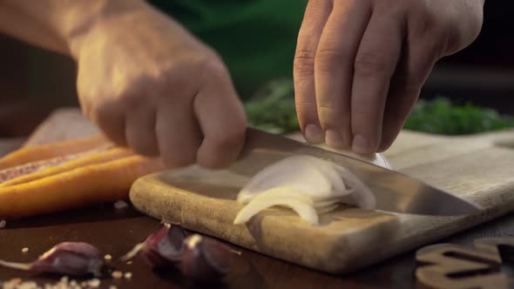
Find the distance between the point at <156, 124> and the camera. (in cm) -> 77.3 cm
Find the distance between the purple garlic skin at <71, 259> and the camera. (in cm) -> 61.1 cm
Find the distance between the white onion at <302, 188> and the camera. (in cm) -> 66.3 cm
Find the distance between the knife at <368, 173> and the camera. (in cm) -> 68.0 cm
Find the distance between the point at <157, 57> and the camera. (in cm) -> 78.1 cm
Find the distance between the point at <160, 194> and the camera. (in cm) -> 72.5 cm
